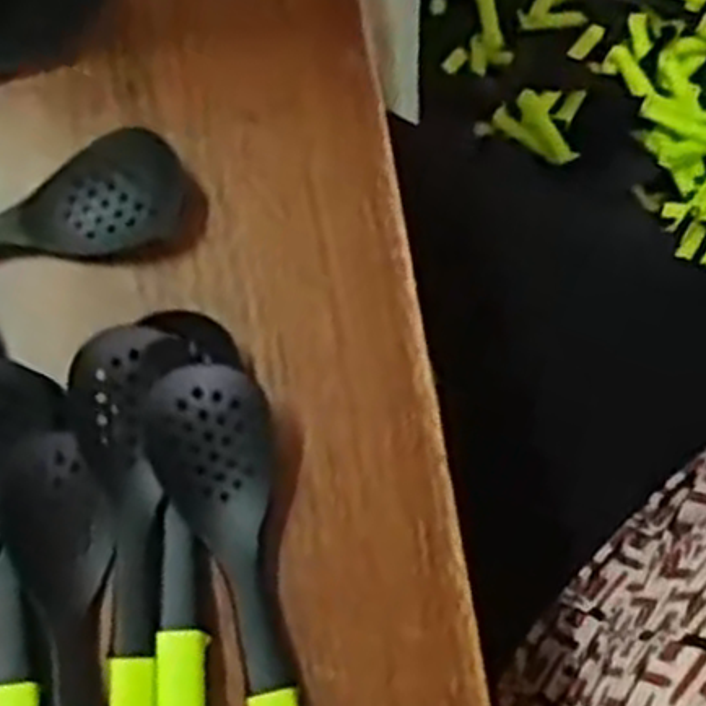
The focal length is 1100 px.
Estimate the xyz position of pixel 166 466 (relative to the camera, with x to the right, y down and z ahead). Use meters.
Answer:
(-0.058, 0.035, 0.339)

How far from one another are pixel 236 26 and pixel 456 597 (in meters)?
0.214

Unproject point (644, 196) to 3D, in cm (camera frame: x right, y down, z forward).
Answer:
(25.6, -13.6, 102.7)

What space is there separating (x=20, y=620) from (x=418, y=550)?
0.415ft

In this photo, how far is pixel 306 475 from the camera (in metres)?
0.350

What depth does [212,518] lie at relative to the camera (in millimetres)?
337

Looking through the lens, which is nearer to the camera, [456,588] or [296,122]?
[456,588]

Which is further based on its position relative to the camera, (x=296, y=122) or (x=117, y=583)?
(x=296, y=122)

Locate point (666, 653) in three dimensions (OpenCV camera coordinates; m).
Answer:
(0.096, 0.093, 0.344)

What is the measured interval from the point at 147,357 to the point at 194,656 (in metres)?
0.094

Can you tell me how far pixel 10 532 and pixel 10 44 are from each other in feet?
0.572

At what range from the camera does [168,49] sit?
15.51 inches

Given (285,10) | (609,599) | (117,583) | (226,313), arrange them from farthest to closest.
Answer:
(609,599) → (285,10) → (226,313) → (117,583)

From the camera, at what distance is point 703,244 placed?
1.000 meters

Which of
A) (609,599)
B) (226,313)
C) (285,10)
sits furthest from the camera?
(609,599)

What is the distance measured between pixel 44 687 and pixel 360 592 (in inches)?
4.02

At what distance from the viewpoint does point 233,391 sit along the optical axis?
342 millimetres

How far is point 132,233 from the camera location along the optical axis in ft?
1.223

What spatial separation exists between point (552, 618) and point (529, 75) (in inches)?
28.43

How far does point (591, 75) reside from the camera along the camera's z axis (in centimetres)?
105.9

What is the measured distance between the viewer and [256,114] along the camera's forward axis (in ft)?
1.261

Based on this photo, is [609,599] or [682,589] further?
[609,599]

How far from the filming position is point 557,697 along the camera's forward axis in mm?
440
